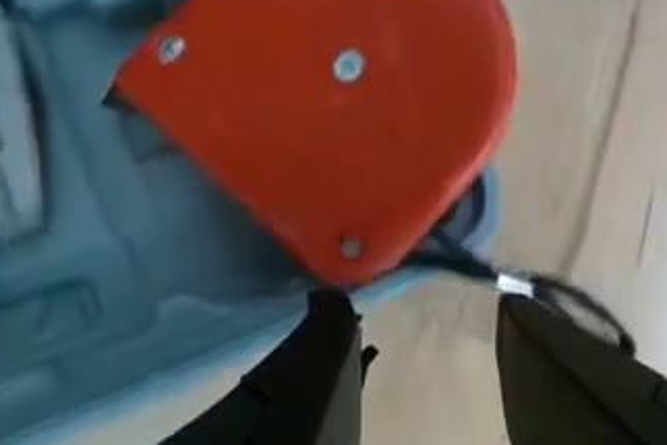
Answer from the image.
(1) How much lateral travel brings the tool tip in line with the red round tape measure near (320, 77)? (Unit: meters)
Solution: left: 0.019
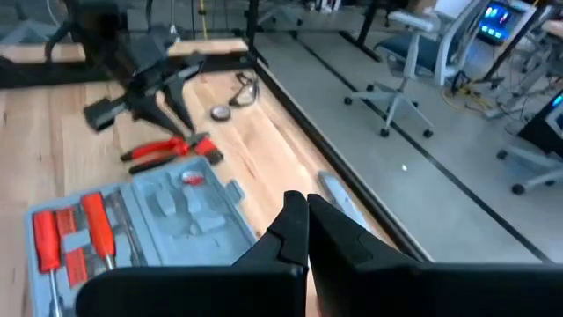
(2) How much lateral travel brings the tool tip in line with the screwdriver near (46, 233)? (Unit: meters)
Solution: left: 0.311
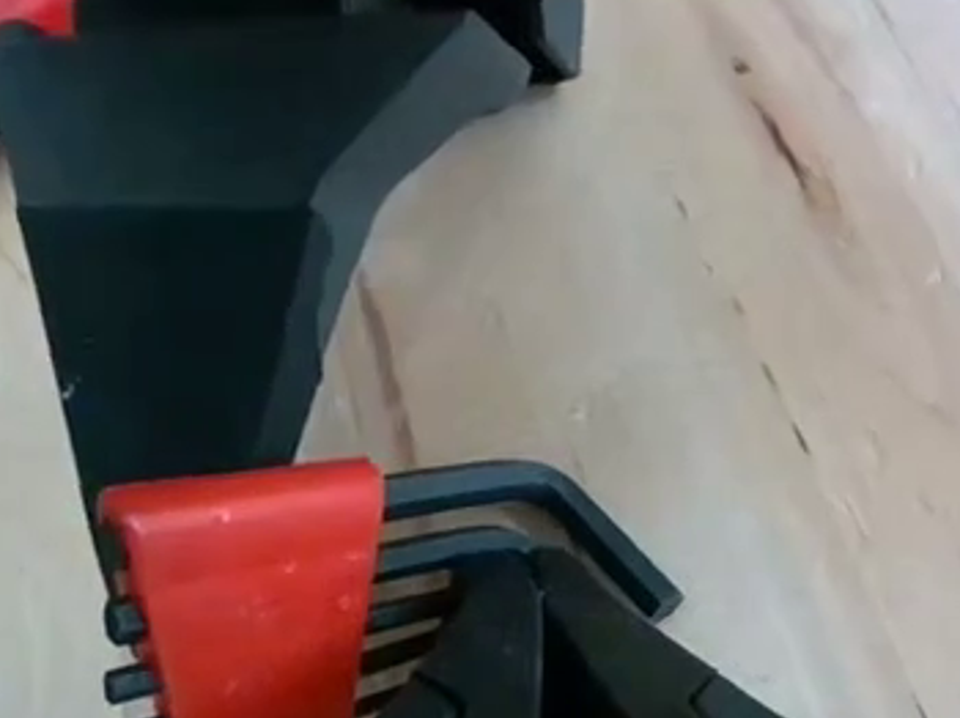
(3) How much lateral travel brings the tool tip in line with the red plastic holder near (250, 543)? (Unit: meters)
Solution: left: 0.032
